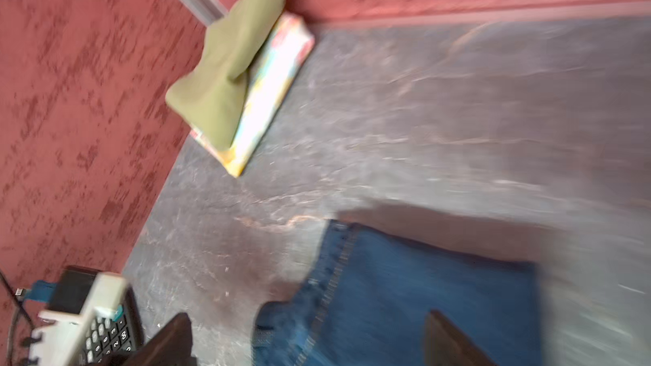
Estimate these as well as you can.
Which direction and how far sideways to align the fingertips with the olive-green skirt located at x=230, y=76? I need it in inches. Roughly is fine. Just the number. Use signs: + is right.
-4

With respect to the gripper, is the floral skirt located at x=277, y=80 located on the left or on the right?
left

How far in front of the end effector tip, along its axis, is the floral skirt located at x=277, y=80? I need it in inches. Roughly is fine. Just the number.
14

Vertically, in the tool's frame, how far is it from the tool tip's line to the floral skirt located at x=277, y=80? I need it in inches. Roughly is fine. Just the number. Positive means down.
-1

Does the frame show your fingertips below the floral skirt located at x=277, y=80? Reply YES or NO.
YES.

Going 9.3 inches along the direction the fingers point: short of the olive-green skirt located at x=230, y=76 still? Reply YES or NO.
YES.

